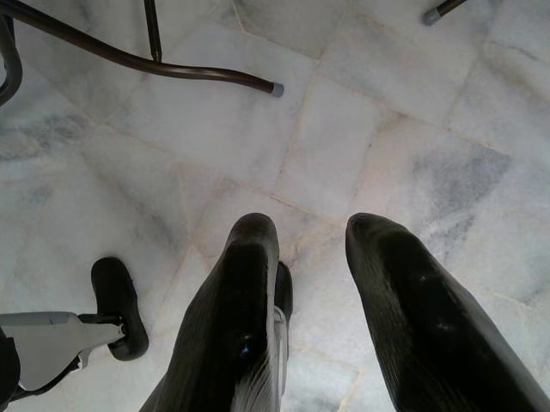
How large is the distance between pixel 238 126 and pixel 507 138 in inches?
19.88

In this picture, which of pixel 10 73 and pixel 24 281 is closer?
pixel 10 73

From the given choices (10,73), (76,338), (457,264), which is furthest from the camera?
(457,264)

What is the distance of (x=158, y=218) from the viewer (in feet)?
2.163

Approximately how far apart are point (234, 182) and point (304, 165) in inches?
5.40

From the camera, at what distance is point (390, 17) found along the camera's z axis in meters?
0.685

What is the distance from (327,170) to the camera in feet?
2.146

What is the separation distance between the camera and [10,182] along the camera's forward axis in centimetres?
68.2

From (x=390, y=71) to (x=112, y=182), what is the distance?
58.1cm

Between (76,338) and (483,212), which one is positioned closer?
(76,338)

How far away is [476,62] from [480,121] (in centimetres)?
11.9

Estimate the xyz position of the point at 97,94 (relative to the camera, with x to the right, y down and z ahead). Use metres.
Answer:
(-0.360, -0.217, 0.693)

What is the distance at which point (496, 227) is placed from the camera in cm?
63.0

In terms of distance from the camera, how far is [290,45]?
687 mm

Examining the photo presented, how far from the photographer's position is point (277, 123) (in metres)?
0.669

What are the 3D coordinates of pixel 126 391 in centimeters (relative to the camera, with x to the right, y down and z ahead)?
(-27.4, 34.6, 63.1)

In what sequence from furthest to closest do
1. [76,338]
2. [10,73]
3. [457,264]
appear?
[457,264] → [10,73] → [76,338]

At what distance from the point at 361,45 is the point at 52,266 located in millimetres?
734

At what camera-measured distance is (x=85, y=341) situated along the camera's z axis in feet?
1.500

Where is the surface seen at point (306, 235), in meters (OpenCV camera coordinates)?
(0.055, 0.061, 0.642)

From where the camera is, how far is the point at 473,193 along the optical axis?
63.7 centimetres

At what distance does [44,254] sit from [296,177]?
50.5cm
